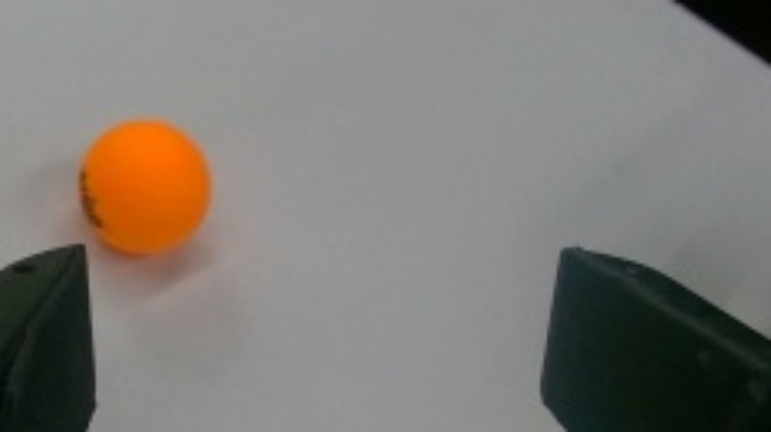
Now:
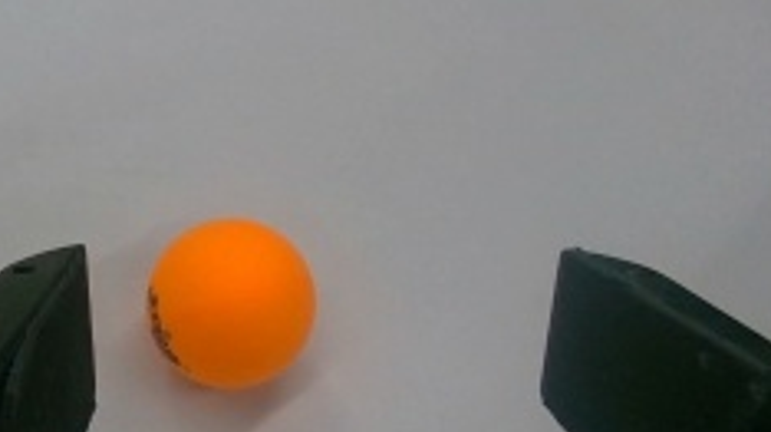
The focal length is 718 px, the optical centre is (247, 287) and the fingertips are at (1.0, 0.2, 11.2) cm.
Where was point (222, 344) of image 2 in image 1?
[139, 216]
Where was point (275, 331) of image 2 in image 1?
[181, 207]
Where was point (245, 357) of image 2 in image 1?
[157, 227]
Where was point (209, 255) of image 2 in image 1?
[128, 147]
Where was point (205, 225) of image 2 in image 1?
[126, 125]
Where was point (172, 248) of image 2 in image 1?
[99, 141]
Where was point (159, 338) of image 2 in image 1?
[87, 204]
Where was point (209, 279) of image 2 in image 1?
[128, 165]
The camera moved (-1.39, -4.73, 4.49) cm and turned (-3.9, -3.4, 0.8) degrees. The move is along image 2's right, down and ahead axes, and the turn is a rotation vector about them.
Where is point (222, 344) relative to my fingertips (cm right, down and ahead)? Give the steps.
Match in image 1: (139, 216)
Lens distortion: small
Corrected for the turn = (139, 216) rotated by (3.9, 3.4, -0.8) degrees = (180, 168)
Parallax in y = 168 - 344 = -176 px
Pixels from centre = 168 - 287 = -119 px
Depth = (focal length · move down - pixels from centre · move ahead) / parallax = (718 · (-4.73) - (-119) · 4.49) / (-176) = (-3396.14 - (-534.31)) / (-176) = -2861.83 / (-176) = 16.3 cm
Right of the camera = (x - centre x) · depth / focal length = (222 - 247) · 16.3 / 718 = -0.6 cm
Down from the camera = (y - centre y) · depth / focal length = (344 - 287) · 16.3 / 718 = 1.3 cm
Offset = (right, down, depth) - fingertips = (-0.6, 1.3, 16.3) - (1.0, 0.2, 11.2) = (-1.6, 1.1, 5.1) cm
Would closing now pinch that exact spot? no
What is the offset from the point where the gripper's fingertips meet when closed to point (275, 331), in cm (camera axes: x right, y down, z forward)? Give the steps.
Match in image 1: (181, 207)
Lens distortion: small
Corrected for the turn = (181, 207) rotated by (3.9, 3.4, -0.8) degrees = (222, 158)
Parallax in y = 158 - 331 = -173 px
Pixels from centre = 158 - 287 = -129 px
Depth = (focal length · move down - pixels from centre · move ahead) / parallax = (718 · (-4.73) - (-129) · 4.49) / (-173) = (-3396.14 - (-579.21)) / (-173) = -2816.93 / (-173) = 16.3 cm
Right of the camera = (x - centre x) · depth / focal length = (275 - 247) · 16.3 / 718 = 0.6 cm
Down from the camera = (y - centre y) · depth / focal length = (331 - 287) · 16.3 / 718 = 1.0 cm
Offset = (right, down, depth) - fingertips = (0.6, 1.0, 16.3) - (1.0, 0.2, 11.2) = (-0.4, 0.8, 5.1) cm
Would closing now pinch that exact spot? no
